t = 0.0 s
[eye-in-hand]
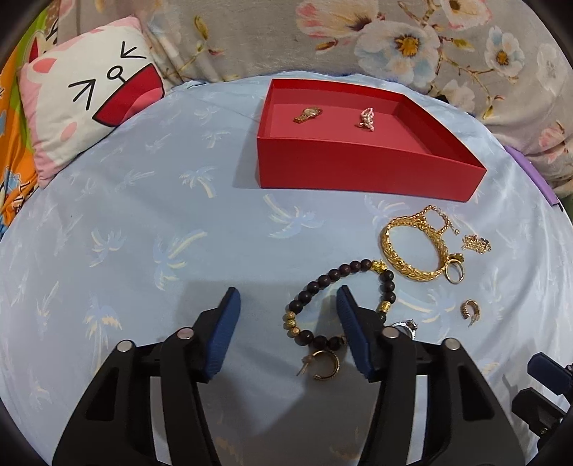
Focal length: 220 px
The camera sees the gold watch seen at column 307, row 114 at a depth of 28.7 cm.
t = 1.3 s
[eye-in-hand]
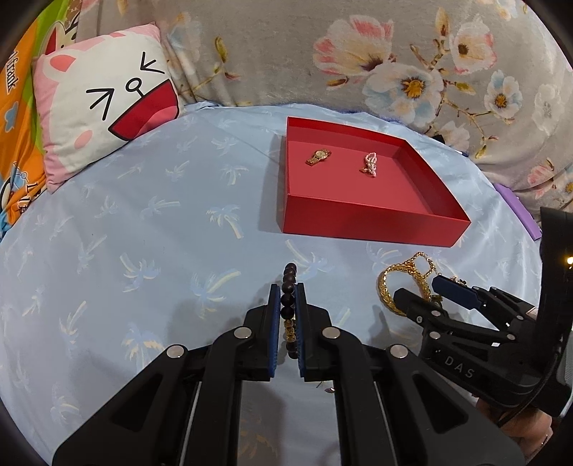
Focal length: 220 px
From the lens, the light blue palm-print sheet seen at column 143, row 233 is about 20.1 cm away.
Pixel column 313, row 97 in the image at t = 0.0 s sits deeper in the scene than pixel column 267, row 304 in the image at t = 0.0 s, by 19.9 cm.
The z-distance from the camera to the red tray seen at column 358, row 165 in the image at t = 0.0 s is 16.8 cm.
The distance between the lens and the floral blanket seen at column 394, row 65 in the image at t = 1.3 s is 36.0 cm.
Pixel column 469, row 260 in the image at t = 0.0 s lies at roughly 14.4 cm from the camera.
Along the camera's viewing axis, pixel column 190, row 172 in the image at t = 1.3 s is 28.6 cm out.
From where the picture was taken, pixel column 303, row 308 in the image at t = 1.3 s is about 9.1 cm away.
